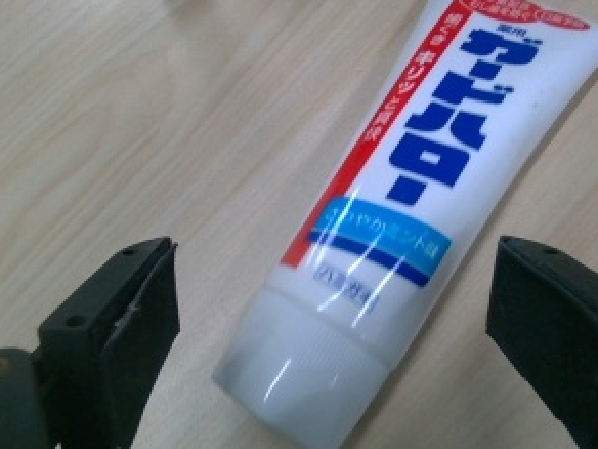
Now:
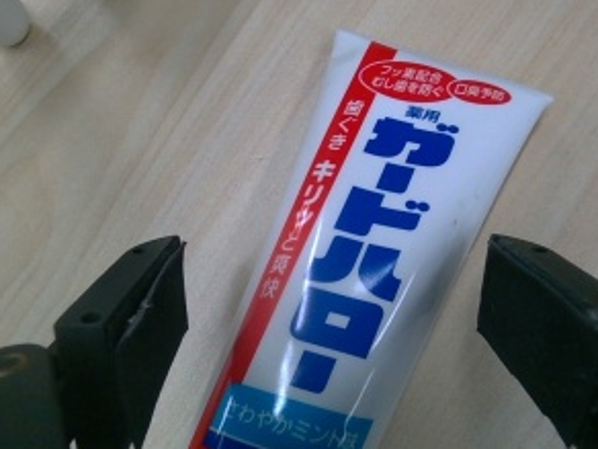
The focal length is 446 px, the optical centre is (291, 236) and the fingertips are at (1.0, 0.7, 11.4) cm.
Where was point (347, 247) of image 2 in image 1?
[441, 110]
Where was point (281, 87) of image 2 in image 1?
[384, 17]
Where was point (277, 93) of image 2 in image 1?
[379, 22]
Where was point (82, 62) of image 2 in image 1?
out of view
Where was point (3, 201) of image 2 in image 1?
[132, 82]
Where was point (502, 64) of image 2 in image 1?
[587, 10]
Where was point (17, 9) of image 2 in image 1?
out of view
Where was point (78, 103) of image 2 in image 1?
[210, 12]
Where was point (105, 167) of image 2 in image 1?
[224, 63]
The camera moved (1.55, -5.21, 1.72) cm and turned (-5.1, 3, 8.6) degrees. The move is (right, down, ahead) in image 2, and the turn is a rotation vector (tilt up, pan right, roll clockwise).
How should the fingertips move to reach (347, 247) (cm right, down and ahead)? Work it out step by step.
Match in image 1: (441, 110)
Lens distortion: small
Corrected for the turn = (441, 110) rotated by (5.1, -3, -8.6) degrees = (396, 48)
Shift in y = 48 - 247 = -199 px
Pixels from centre = 48 - 236 = -188 px
Depth = (focal length · move down - pixels from centre · move ahead) / shift = (446 · (-5.21) - (-188) · 1.72) / (-199) = (-2323.66 - (-323.36)) / (-199) = -2000.3 / (-199) = 10.1 cm
Right of the camera = (x - centre x) · depth / focal length = (347 - 291) · 10.1 / 446 = 1.3 cm
Down from the camera = (y - centre y) · depth / focal length = (247 - 236) · 10.1 / 446 = 0.2 cm
From the fingertips = (right, down, depth) - fingertips = (1.3, 0.2, 10.1) - (1.0, 0.7, 11.4) = (0.3, -0.5, -1.3) cm
Between the fingers? yes
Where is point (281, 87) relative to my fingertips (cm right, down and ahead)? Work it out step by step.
Match in image 1: (384, 17)
Lens distortion: small
Corrected for the turn = (384, 17) rotated by (5.1, -3, -8.6) degrees = (326, -43)
Shift in y = -43 - 87 = -130 px
Pixels from centre = -43 - 236 = -279 px
Depth = (focal length · move down - pixels from centre · move ahead) / shift = (446 · (-5.21) - (-279) · 1.72) / (-130) = (-2323.66 - (-479.88)) / (-130) = -1843.78 / (-130) = 14.2 cm
Right of the camera = (x - centre x) · depth / focal length = (281 - 291) · 14.2 / 446 = -0.3 cm
Down from the camera = (y - centre y) · depth / focal length = (87 - 236) · 14.2 / 446 = -4.7 cm
From the fingertips = (right, down, depth) - fingertips = (-0.3, -4.7, 14.2) - (1.0, 0.7, 11.4) = (-1.3, -5.4, 2.8) cm
Between the fingers? no
